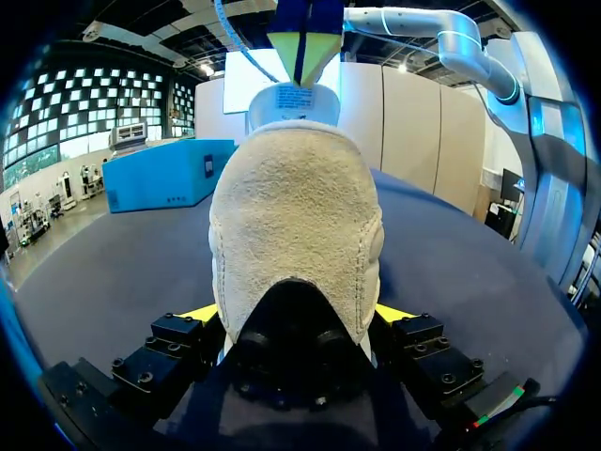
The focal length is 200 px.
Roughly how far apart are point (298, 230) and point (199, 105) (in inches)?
115.81

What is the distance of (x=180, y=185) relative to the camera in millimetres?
353

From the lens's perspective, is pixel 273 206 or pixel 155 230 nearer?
pixel 273 206

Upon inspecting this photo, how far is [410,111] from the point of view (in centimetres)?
172.7

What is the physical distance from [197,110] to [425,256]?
9.657 feet

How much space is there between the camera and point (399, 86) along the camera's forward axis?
161.9cm

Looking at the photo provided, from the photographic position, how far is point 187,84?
14.504 feet

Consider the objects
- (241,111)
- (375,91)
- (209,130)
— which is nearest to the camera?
(241,111)

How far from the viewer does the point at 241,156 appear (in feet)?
0.215

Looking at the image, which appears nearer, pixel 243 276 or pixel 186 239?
pixel 243 276

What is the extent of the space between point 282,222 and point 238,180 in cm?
2.1

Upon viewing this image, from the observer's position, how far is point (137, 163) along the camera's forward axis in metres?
0.316

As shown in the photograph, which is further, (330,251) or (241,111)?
(241,111)

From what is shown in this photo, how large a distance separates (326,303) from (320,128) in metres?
0.061

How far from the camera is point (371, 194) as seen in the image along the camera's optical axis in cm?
7.0

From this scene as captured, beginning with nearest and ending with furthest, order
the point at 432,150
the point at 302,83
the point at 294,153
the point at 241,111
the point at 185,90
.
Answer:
the point at 294,153, the point at 302,83, the point at 241,111, the point at 432,150, the point at 185,90

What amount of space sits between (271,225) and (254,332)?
0.037 m

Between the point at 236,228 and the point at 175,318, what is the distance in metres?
0.056

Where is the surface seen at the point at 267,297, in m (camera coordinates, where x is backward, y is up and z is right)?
(-0.062, -0.022, -0.010)

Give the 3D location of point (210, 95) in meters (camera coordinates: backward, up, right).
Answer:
(-1.999, 1.784, -1.167)

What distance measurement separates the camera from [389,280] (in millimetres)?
172

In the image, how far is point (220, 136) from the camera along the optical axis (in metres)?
2.234

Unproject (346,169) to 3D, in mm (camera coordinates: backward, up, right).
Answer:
(-66, 21, 16)
